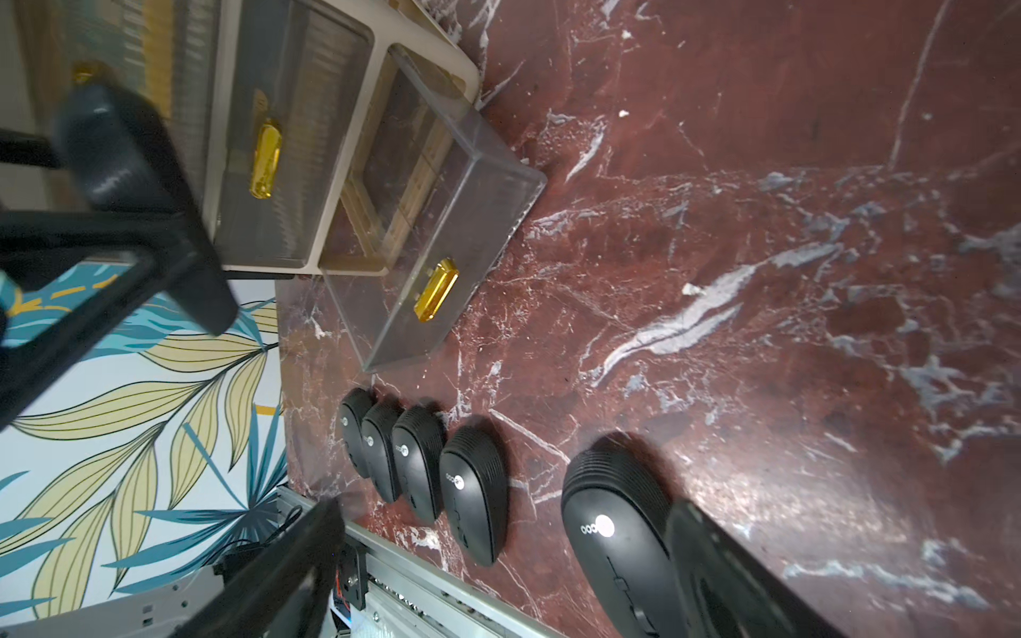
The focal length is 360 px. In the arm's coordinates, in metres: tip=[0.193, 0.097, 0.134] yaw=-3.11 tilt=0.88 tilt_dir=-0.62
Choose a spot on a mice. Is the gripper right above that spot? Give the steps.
Mice: pixel (473, 475)
Where the gripper would land: (675, 422)
Offset right in the picture ~ -0.132 m
Offset up in the picture ~ -0.055 m
Picture right, in the arm's axes = (cos(yaw), sin(yaw)) = (cos(-3.11), sin(-3.11)) = (-1.000, -0.032)
Picture up, in the arm's axes = (-sin(yaw), cos(yaw)) = (0.032, -1.000)
Move = offset right * picture right + offset up * picture up = -0.132 * (-1.000, -0.032) + (-0.055) * (0.032, -1.000) = (0.130, 0.059) m
Target = tip + move = (0.193, 0.097) + (0.130, 0.059) = (0.323, 0.156) m
Distance to move = sqrt(0.130**2 + 0.059**2) = 0.143 m
Lined up (within 0.02 m)? 0.143 >= 0.02, so no
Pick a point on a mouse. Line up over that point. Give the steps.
Mouse: pixel (356, 404)
Where the gripper would land: (675, 422)
Offset right in the picture ~ -0.338 m
Offset up in the picture ~ -0.039 m, ignoring height (the point only appears above the landing spot because of the viewpoint)
Picture right, in the arm's axes = (cos(yaw), sin(yaw)) = (cos(-3.11), sin(-3.11)) = (-1.000, -0.032)
Picture up, in the arm's axes = (-sin(yaw), cos(yaw)) = (0.032, -1.000)
Move = offset right * picture right + offset up * picture up = -0.338 * (-1.000, -0.032) + (-0.039) * (0.032, -1.000) = (0.337, 0.050) m
Target = tip + move = (0.193, 0.097) + (0.337, 0.050) = (0.530, 0.147) m
Distance to move = sqrt(0.337**2 + 0.050**2) = 0.341 m
Lined up already (within 0.02 m)? 0.341 >= 0.02, so no
